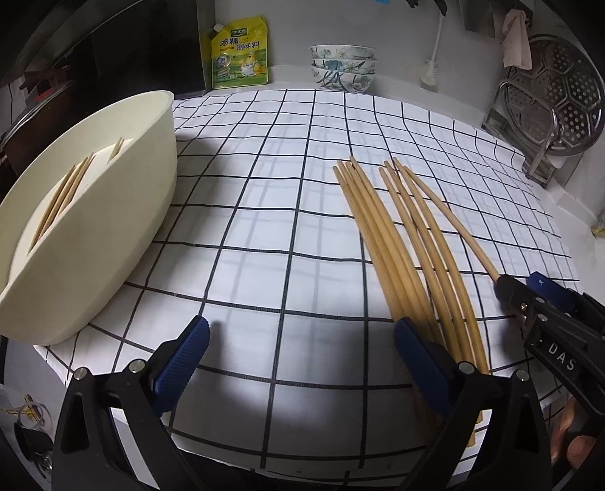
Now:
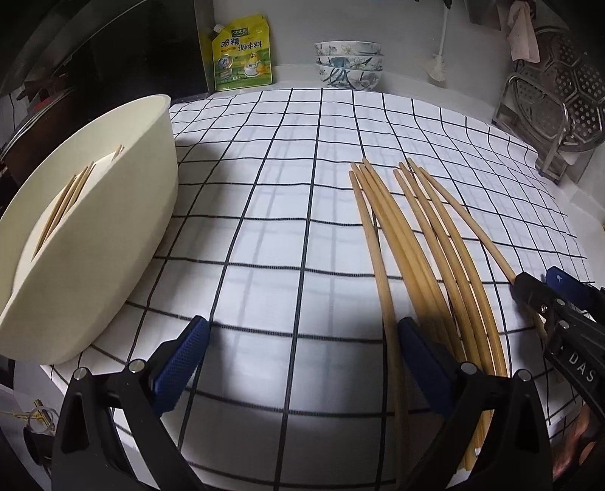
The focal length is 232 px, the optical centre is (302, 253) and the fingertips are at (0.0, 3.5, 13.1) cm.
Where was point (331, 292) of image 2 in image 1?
[316, 274]
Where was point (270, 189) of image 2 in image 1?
[262, 182]
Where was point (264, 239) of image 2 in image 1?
[256, 226]
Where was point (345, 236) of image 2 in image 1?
[331, 225]
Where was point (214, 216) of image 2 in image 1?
[210, 206]
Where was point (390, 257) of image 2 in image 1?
[372, 245]
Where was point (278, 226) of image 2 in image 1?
[269, 215]
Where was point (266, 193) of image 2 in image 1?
[259, 186]
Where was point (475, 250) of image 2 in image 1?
[453, 242]
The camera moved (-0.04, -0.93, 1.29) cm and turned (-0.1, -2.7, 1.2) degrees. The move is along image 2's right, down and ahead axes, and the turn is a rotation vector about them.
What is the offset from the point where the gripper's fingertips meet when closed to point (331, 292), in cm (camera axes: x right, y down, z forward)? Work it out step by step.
Same point in image 1: (316, 274)
Lens distortion: small
Corrected for the turn = (316, 274) rotated by (0.1, 2.7, -1.2) degrees = (327, 273)
Shift in y = 273 - 292 = -19 px
Pixels from centre = 273 - 253 = 20 px
Depth = (focal length · move down - pixels from centre · move ahead) / shift = (232 · (-0.93) - 20 · 1.29) / (-19) = (-215.76 - 25.8) / (-19) = -241.56 / (-19) = 12.7 cm
Right of the camera = (x - centre x) · depth / focal length = (331 - 302) · 12.7 / 232 = 1.6 cm
Down from the camera = (y - centre y) · depth / focal length = (292 - 253) · 12.7 / 232 = 2.1 cm
Offset = (right, down, depth) - fingertips = (1.6, 2.1, 12.7) - (0.0, 3.5, 13.1) = (1.6, -1.4, -0.4) cm
Between the fingers? maybe
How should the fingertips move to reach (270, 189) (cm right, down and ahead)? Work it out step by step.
Same point in image 1: (262, 182)
Lens distortion: small
Corrected for the turn = (262, 182) rotated by (0.1, 2.7, -1.2) degrees = (272, 183)
Shift in y = 183 - 189 = -6 px, too small to triangulate
Estimated depth ≈ 17.6 cm
Right of the camera ≈ -2.5 cm
Down from the camera ≈ -5.0 cm
Offset = (right, down, depth) - fingertips = (-2.5, -5.0, 17.6) - (0.0, 3.5, 13.1) = (-2.5, -8.5, 4.5) cm
Between the fingers? no
